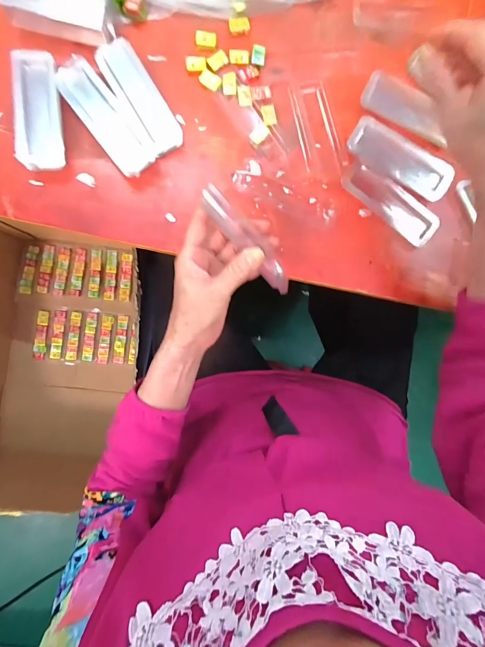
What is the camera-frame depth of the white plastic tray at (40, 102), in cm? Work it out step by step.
Edges: (34, 50), (40, 171)
Real size across the line of sight ~ 14.8 cm
Size in the image = sqrt((40 - 34)**2 + (171 - 50)**2) = 121 px
Focal length ~ 330 px
Distance from the camera = focal length * real size / size in the image = 330 * 14.8 / 121 = 40.4 cm
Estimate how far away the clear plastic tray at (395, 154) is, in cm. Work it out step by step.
Edges: (352, 131), (449, 189)
Real size across the line of sight ~ 14.4 cm
Size in the image = sqrt((449 - 352)**2 + (189 - 131)**2) = 113 px
Distance from the camera = focal length * real size / size in the image = 330 * 14.4 / 113 = 42.1 cm
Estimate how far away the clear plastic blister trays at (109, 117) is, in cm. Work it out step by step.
Edges: (64, 65), (145, 169)
Real size across the line of sight ~ 16.3 cm
Size in the image = sqrt((145 - 64)**2 + (169 - 65)**2) = 132 px
Distance from the camera = focal length * real size / size in the image = 330 * 16.3 / 132 = 40.8 cm
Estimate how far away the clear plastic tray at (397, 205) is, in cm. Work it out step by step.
Edges: (349, 169), (432, 237)
Real size across the line of sight ~ 14.0 cm
Size in the image = sqrt((432 - 349)**2 + (237 - 169)**2) = 107 px
Distance from the camera = focal length * real size / size in the image = 330 * 14.0 / 107 = 43.2 cm
